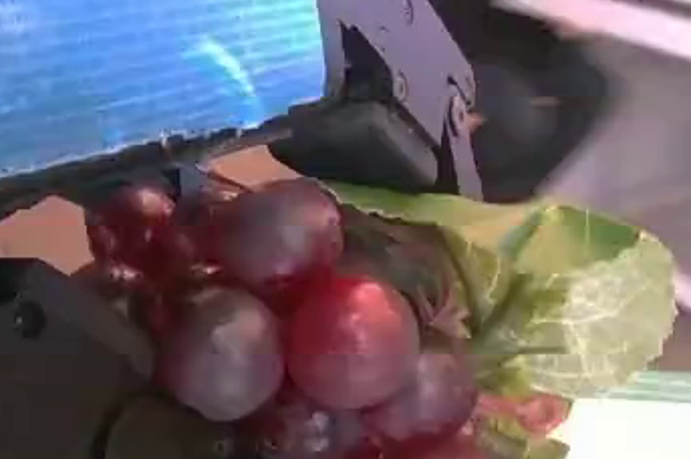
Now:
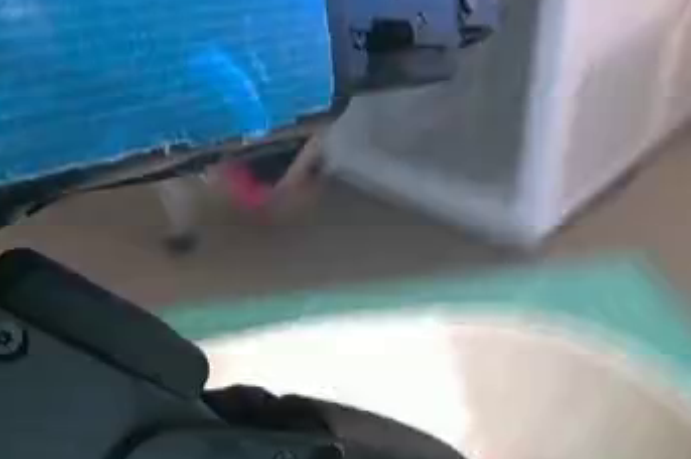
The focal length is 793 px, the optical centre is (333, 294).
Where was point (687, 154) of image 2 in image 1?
out of view
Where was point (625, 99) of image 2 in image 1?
out of view
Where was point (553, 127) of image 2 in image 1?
out of view
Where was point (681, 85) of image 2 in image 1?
out of view
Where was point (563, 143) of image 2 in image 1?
out of view
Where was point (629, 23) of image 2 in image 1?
out of view
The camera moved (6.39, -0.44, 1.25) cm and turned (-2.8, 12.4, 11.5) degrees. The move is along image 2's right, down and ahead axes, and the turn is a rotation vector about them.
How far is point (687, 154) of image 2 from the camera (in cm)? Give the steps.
Same point in image 1: out of view, so can't triangulate
Depth ≈ 191.7 cm
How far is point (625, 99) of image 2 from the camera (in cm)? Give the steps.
Same point in image 1: out of view, so can't triangulate
Depth ≈ 159.6 cm
